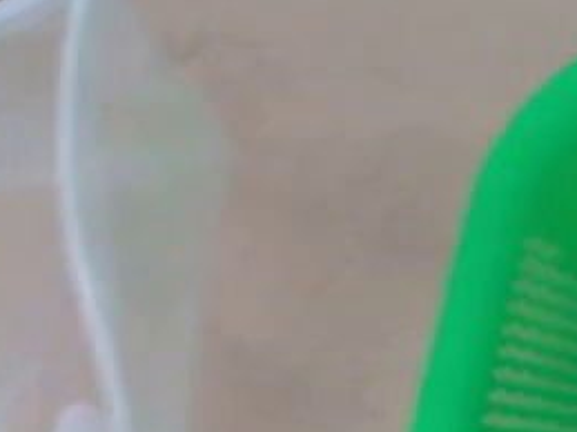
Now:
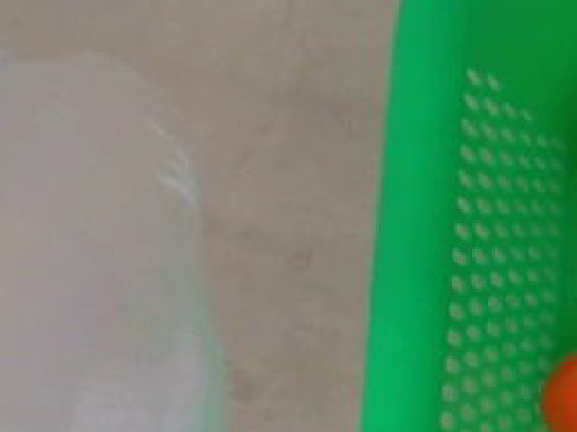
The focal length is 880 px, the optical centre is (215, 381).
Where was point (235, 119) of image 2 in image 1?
[318, 251]
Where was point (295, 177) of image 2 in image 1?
[364, 310]
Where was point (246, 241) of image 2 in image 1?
[310, 360]
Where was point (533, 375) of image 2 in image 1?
out of view
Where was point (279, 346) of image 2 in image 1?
out of view
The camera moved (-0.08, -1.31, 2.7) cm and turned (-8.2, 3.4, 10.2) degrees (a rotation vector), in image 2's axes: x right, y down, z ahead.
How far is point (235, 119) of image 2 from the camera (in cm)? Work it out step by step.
In image 1: (318, 251)
Lens distortion: small
With the camera's turn undone = (318, 251) rotated by (8.2, -3.4, -10.2) degrees = (231, 108)
Shift in y = 108 - 119 = -11 px
Pixels from centre = 108 - 381 = -273 px
Depth = (focal length * move down - pixels from centre * move ahead) / shift = (880 * (-1.31) - (-273) * 2.7) / (-11) = (-1152.8 - (-737.1)) / (-11) = -415.7 / (-11) = 37.8 cm
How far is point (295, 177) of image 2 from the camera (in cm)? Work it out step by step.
In image 1: (364, 310)
Lens distortion: small
With the camera's turn undone = (364, 310) rotated by (8.2, -3.4, -10.2) degrees = (287, 161)
Shift in y = 161 - 177 = -16 px
Pixels from centre = 161 - 381 = -220 px
Depth = (focal length * move down - pixels from centre * move ahead) / shift = (880 * (-1.31) - (-220) * 2.7) / (-16) = (-1152.8 - (-594)) / (-16) = -558.8 / (-16) = 34.9 cm
